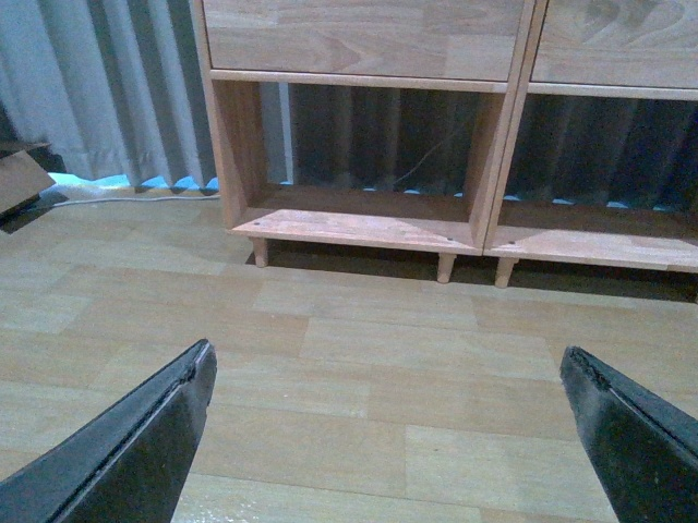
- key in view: N
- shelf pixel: <360, 162>
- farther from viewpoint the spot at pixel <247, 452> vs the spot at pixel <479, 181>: the spot at pixel <479, 181>
